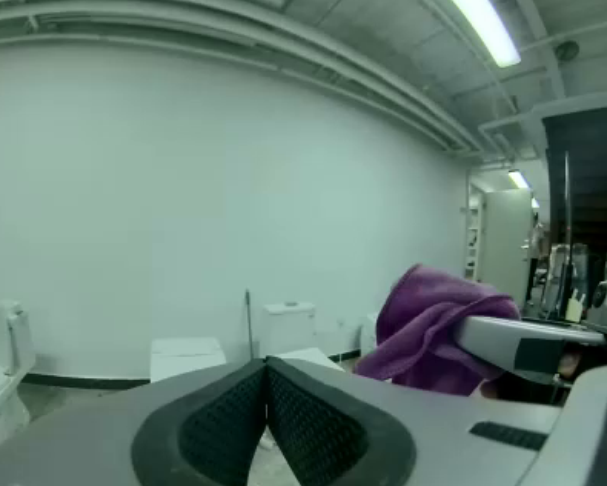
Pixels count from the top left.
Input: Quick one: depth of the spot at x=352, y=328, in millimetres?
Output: 2272
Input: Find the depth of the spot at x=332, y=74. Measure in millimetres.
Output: 1908
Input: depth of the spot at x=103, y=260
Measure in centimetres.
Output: 116.3
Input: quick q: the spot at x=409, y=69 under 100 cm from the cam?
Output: Nope
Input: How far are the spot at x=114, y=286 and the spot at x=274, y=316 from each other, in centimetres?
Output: 108.9
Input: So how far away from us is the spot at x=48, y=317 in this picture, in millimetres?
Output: 947
